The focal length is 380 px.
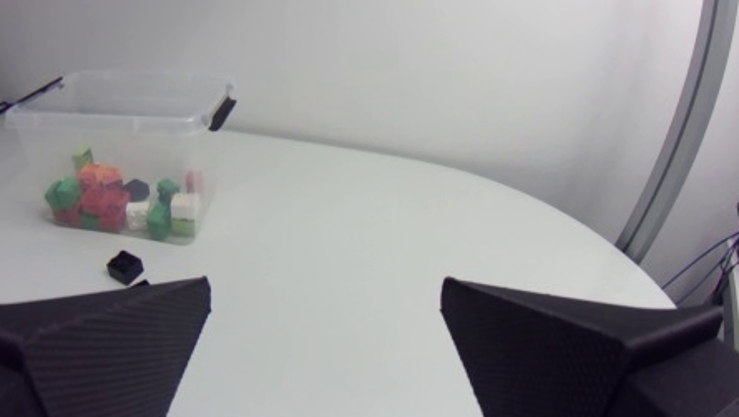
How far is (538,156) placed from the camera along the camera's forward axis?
2.532 ft

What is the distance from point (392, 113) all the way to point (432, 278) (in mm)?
378

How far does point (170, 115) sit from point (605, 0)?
2.728 ft

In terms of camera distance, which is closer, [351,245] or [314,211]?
[351,245]

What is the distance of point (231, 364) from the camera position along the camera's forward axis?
317 millimetres

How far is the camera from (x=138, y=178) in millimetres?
369

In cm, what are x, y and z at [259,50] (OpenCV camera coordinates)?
(-20.7, -30.4, 66.0)

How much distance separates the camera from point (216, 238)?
459 mm

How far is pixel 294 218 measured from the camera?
0.529 meters

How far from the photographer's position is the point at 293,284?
422mm

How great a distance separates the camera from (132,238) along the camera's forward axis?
42.1 cm

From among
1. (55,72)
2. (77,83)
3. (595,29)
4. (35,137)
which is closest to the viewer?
(35,137)

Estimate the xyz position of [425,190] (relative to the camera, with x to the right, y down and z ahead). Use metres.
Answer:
(0.101, -0.032, 0.667)

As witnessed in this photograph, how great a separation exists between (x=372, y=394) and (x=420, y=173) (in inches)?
18.52

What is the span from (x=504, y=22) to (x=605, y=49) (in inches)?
9.61

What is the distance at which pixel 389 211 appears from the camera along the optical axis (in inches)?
23.08
